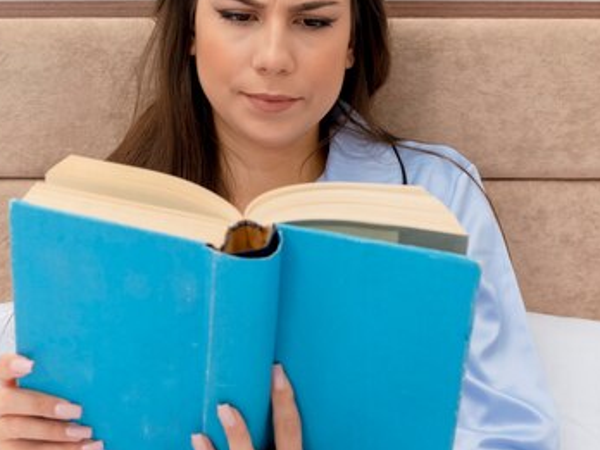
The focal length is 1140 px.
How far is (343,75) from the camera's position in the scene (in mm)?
1453

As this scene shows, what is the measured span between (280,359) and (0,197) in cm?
80

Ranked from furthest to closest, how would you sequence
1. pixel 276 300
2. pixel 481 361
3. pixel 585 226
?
pixel 585 226
pixel 481 361
pixel 276 300

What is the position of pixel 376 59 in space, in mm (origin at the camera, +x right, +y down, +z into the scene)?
(102, -220, 1514)

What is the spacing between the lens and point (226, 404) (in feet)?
3.04

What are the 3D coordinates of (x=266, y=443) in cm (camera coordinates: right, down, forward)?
(-3, 19, 99)

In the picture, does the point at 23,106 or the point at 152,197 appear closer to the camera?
the point at 152,197

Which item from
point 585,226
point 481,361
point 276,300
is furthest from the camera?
point 585,226

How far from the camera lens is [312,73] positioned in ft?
4.38

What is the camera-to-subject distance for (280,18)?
1315mm

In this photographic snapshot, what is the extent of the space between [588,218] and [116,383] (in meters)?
0.85

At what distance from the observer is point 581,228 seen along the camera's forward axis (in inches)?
62.3

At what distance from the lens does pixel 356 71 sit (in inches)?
60.2

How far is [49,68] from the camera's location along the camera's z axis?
1586 mm

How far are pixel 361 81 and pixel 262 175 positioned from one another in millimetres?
182

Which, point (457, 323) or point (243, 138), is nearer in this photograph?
point (457, 323)

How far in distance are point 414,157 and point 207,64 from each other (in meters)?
0.30

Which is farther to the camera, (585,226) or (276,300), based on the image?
(585,226)

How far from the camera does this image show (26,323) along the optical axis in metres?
0.96

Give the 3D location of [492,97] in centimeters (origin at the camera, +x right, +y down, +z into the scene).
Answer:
(26, -18, 157)

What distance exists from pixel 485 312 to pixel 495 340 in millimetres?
35

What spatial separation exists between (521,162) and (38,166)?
674mm

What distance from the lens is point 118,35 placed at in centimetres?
158
